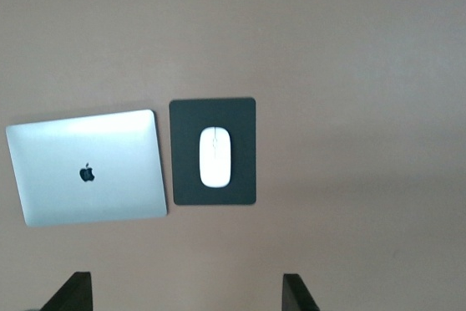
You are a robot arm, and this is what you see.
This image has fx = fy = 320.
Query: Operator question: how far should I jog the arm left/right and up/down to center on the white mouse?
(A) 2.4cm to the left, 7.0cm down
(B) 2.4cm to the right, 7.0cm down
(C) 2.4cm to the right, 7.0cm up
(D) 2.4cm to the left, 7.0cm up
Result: (C)
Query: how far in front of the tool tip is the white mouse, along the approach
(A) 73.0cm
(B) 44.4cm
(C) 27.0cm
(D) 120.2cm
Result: (B)
